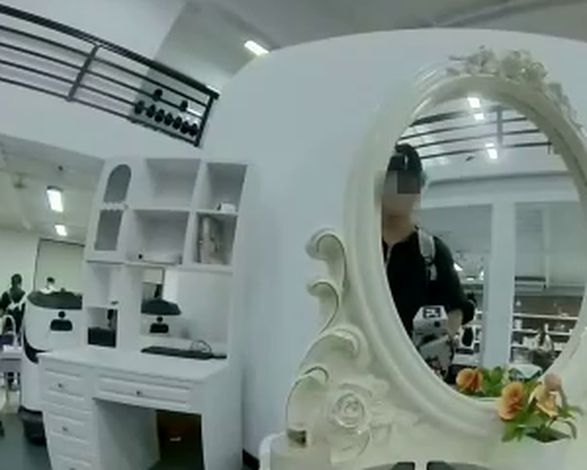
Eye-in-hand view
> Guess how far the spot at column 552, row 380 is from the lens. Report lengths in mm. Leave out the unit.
262
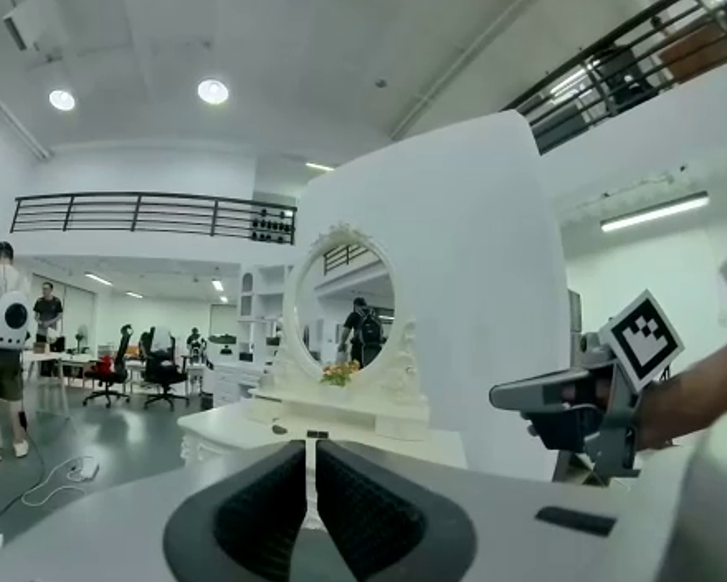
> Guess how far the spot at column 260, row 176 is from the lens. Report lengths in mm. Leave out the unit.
4948
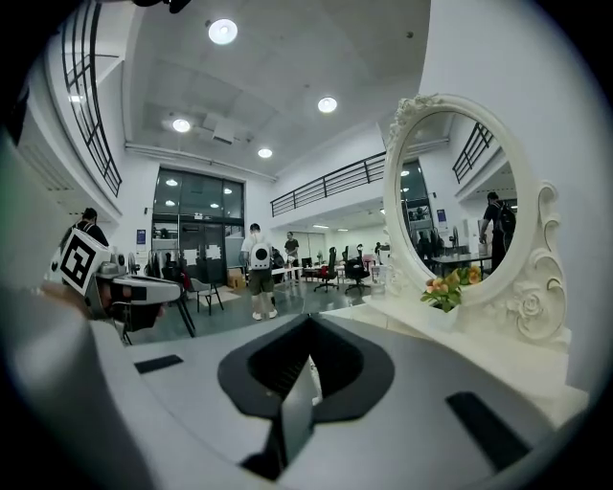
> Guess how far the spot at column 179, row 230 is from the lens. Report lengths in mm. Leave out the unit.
3753
